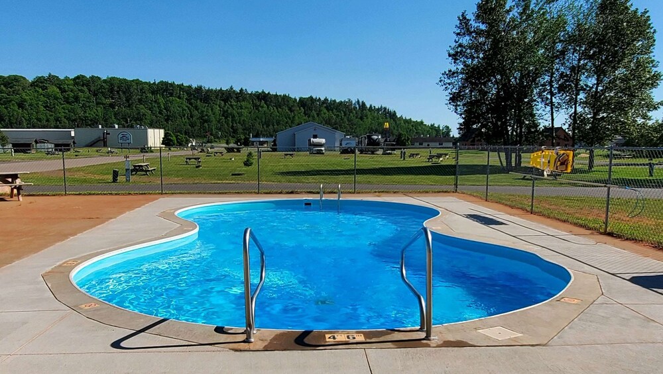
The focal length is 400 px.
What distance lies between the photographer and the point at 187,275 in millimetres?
7340

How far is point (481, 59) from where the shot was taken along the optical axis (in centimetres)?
2969

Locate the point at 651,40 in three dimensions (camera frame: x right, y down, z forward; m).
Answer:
(21.95, -10.05, 27.44)

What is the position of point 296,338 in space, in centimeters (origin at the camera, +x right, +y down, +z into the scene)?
(-33, 141, 372)

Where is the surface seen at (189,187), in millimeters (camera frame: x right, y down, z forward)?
(-6207, 29, 17531)

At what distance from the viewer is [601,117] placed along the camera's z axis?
1101 inches

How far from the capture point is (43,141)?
2955 inches

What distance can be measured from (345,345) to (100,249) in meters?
5.66

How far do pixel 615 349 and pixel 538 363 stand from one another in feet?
2.79

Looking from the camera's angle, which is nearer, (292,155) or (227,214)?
(227,214)

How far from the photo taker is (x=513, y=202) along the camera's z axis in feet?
45.6

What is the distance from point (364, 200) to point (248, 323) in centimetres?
1036

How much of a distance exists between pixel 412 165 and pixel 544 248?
86.9ft

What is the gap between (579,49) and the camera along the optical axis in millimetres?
27766

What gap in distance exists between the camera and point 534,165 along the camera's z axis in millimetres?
11273

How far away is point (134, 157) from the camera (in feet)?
153

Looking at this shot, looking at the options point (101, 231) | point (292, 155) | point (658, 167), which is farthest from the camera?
point (292, 155)

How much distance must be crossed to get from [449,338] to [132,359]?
2790 mm

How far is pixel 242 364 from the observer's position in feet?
10.6

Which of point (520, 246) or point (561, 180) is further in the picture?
point (561, 180)

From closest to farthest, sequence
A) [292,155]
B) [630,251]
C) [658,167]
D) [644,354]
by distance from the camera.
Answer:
[644,354]
[630,251]
[658,167]
[292,155]

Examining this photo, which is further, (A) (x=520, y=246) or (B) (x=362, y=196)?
(B) (x=362, y=196)

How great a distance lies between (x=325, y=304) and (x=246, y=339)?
2.66 meters
